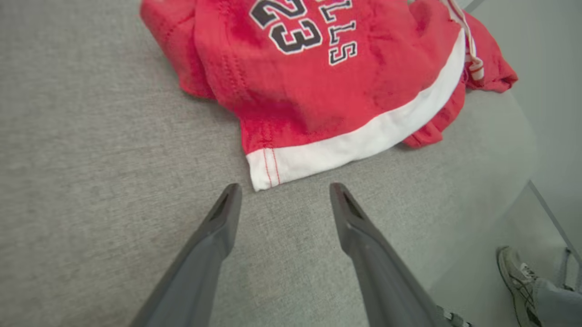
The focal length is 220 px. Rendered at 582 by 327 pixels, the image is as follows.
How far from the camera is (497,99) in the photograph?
0.35 m

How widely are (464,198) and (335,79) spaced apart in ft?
0.67

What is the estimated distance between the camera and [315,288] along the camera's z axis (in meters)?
0.14

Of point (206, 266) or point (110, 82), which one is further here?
point (110, 82)

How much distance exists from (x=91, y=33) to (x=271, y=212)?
157mm

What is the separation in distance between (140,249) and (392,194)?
178mm

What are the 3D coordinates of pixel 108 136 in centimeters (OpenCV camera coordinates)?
(-9.5, -1.9, 11.4)

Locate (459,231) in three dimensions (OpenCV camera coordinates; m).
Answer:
(0.162, 0.056, 0.208)

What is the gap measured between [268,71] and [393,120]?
94 mm

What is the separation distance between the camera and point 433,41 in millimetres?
165

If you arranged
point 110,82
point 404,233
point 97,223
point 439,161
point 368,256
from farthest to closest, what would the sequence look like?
point 439,161
point 404,233
point 110,82
point 97,223
point 368,256

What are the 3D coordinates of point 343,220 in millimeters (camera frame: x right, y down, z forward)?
(19, 17, 81)

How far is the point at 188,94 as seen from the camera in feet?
0.46

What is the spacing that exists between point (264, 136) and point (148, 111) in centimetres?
6.8

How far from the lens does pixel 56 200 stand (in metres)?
0.10

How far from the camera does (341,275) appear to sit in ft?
0.48

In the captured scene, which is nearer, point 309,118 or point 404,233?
point 309,118

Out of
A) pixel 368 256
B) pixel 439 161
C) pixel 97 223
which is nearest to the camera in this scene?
pixel 368 256

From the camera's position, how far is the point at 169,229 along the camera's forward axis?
11.2 centimetres

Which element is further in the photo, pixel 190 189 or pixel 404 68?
pixel 404 68

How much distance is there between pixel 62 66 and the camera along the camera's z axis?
0.383ft

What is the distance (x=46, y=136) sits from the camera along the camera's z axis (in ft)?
0.34

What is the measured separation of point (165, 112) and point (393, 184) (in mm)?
179
